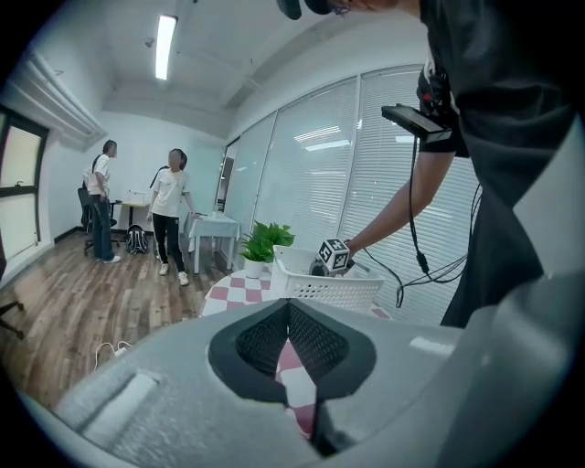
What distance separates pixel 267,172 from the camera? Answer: approximately 1.55 metres
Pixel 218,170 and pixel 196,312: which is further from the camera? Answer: pixel 218,170
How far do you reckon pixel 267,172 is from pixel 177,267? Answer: approximately 1.67 metres
